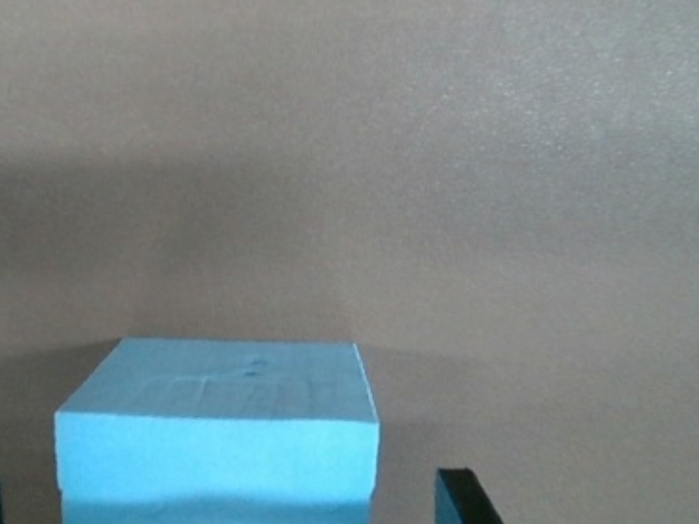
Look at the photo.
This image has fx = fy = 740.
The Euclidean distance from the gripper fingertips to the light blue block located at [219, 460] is 30 mm.
